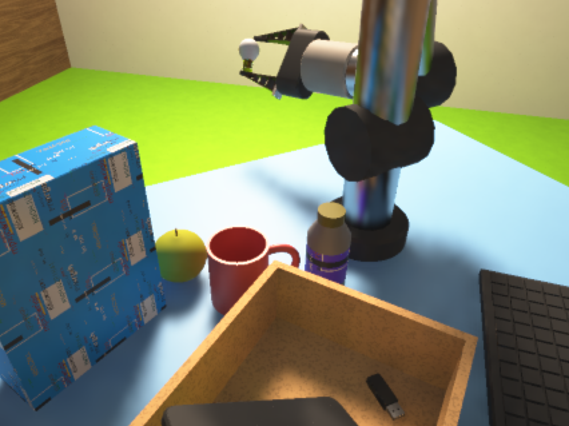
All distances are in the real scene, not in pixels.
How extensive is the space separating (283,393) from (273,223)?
268mm

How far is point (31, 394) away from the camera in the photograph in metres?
0.39

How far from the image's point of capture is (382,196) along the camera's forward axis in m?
0.54

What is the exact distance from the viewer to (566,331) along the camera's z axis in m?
0.47

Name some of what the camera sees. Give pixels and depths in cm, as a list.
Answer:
- box (48, 257): 35.3 cm
- plug (385, 395): 40.6 cm
- keyboard (565, 415): 39.0 cm
- bottle (329, 243): 48.0 cm

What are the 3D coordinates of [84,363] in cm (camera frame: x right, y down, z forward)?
(-18.9, 14.3, 42.7)

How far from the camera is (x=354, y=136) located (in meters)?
0.49

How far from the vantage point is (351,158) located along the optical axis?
1.673 ft

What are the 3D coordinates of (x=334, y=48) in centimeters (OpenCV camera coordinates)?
(6.9, -22.6, 61.8)

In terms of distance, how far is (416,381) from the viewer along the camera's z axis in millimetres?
430

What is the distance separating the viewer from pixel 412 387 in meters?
0.42

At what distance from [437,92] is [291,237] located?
264 mm

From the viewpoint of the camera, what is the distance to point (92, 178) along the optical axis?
0.36 metres
